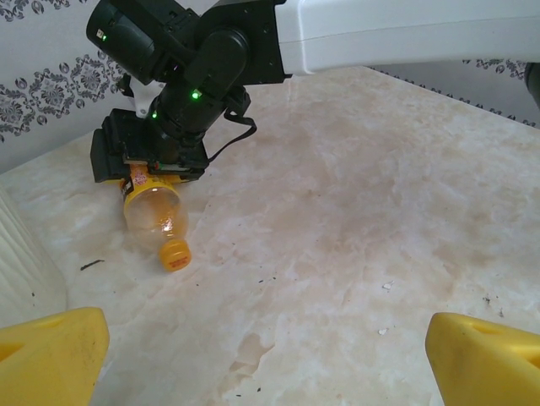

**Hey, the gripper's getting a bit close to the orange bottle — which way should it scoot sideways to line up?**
left

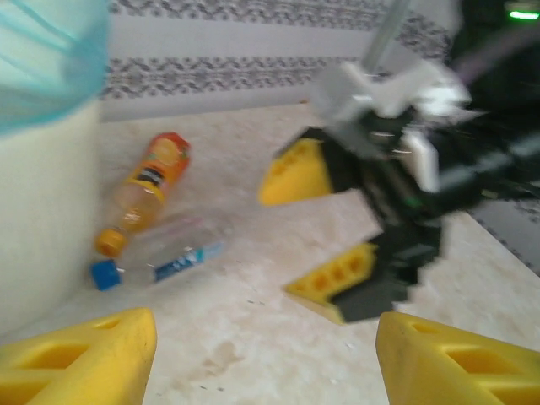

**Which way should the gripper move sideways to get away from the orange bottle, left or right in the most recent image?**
right

